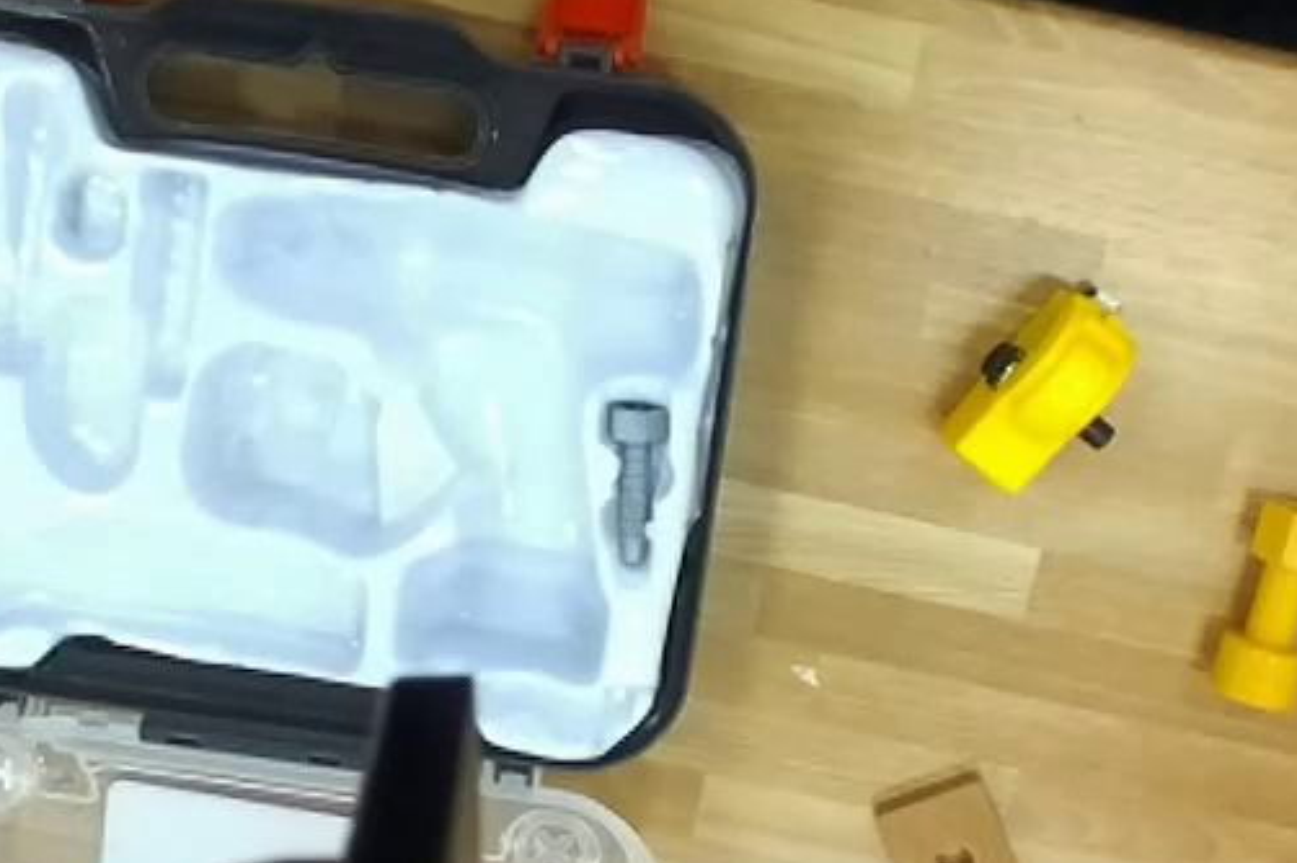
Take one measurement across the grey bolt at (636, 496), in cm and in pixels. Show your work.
True size: about 5.4 cm
Edges: (636, 404), (636, 567)
Size in the image = 567 - 404 = 163 px
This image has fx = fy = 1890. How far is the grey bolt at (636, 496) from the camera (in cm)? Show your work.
Distance = focal length * true size / size in the image = 1890 * 5.4 / 163 = 62.6 cm
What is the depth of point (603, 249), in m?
0.59
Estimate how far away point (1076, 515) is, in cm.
65.2
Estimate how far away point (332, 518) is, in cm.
62.5
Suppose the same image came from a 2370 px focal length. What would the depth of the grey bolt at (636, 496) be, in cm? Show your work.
Distance = focal length * true size / size in the image = 2370 * 5.4 / 163 = 78.5 cm
